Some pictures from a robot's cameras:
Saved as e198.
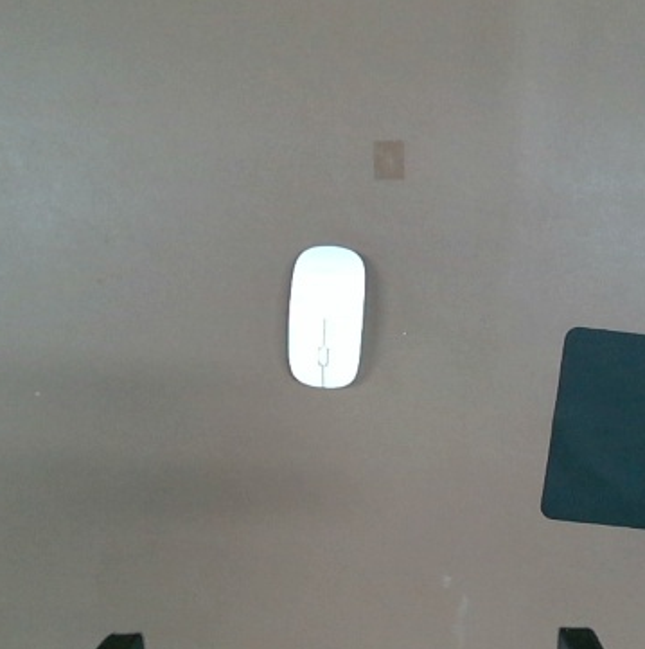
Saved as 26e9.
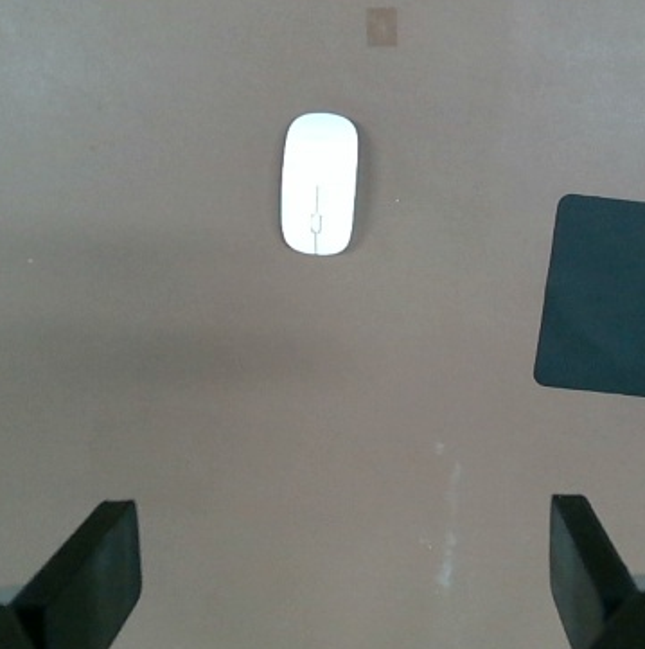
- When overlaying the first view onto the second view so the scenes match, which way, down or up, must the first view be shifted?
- up
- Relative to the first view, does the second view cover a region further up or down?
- down
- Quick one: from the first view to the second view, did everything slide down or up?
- up
